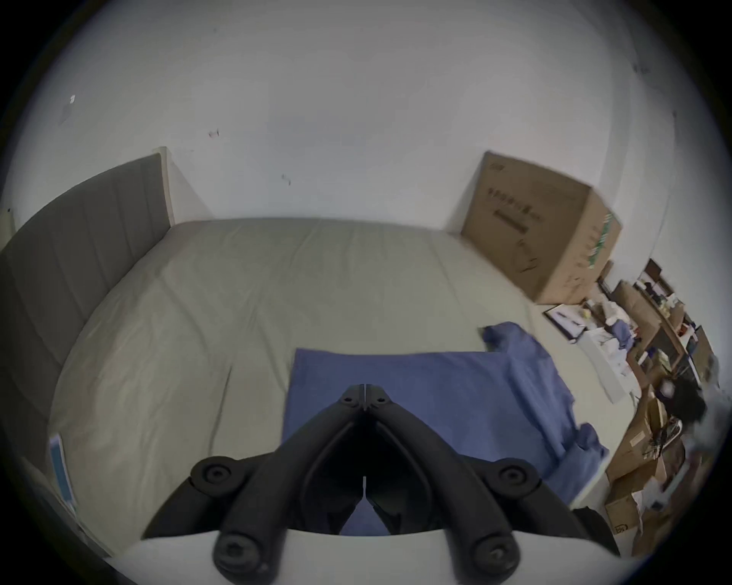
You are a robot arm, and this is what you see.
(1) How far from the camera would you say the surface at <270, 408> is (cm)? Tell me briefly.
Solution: Around 27.4 cm.
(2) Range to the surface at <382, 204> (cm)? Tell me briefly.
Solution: Maybe 94.4 cm.
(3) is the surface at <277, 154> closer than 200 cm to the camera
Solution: Yes
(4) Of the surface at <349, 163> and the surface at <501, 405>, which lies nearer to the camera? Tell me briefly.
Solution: Pretty sure it's the surface at <501, 405>.
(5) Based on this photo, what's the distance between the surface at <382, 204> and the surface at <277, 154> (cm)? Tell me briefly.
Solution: It comes to 51.5 cm.
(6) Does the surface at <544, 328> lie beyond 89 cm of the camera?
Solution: No
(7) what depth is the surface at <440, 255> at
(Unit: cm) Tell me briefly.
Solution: Looks like 79.0 cm.
